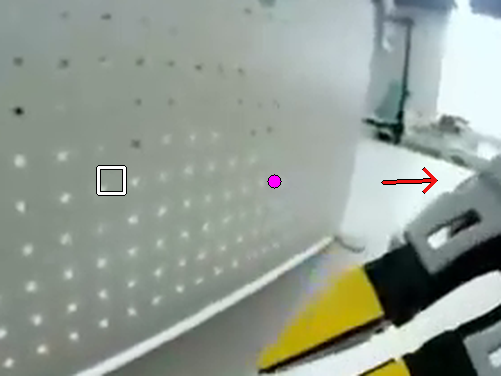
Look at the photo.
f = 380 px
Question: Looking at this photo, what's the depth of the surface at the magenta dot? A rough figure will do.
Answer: around 39 centimeters

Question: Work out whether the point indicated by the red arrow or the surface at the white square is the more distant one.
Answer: the point indicated by the red arrow

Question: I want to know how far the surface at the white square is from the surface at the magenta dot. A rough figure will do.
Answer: around 20 centimeters

